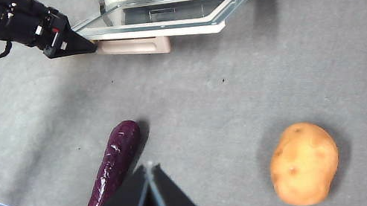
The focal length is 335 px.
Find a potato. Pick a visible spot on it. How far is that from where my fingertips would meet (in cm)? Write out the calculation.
Where the fingertips would meet: at (151, 172), depth ≈ 13.4 cm
Potato: at (304, 163), depth ≈ 34.8 cm
Forward = object depth - fingertip depth = 34.8 - 13.4 = 21.4 cm
Right of the fingertips ≈ 15.8 cm
Down from the fingertips ≈ 3.2 cm
Distance = √(forward² + right² + down²) = √(21.4² + 15.8² + 3.2²) = 26.8 cm
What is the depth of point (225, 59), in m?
0.514
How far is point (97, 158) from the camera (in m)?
0.560
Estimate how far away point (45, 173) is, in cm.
60.5
